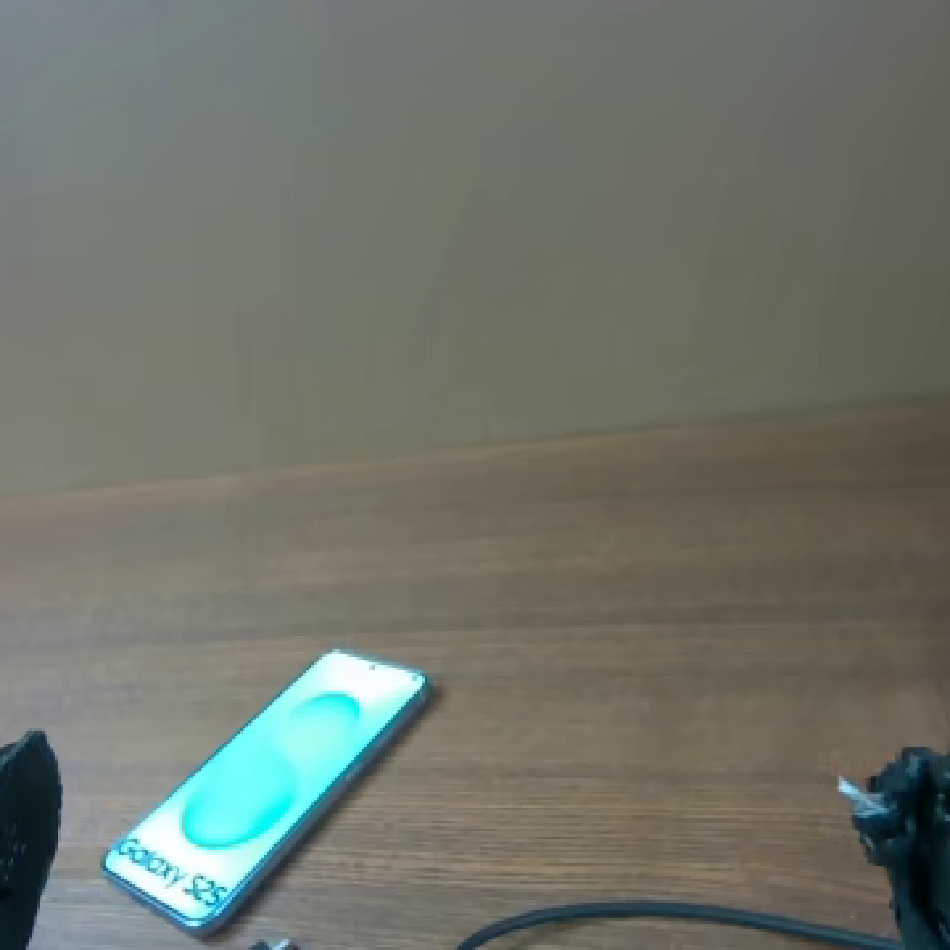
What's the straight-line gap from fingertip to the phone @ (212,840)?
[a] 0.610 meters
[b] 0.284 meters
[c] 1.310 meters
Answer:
[b] 0.284 meters
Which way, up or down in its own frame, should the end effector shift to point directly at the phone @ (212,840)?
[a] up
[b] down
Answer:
[b] down
